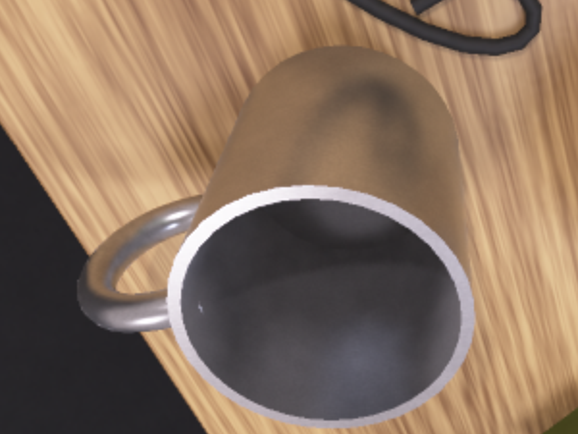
For this image, determine the depth of the surface at x=297, y=319. I need it in m.

0.223 m

whats closer to the camera the mug at x=315, y=269 or the surface at x=305, y=72

The surface at x=305, y=72

Could you tell me how far apart the mug at x=315, y=269 and the surface at x=47, y=421 really are, in m?

0.519 m

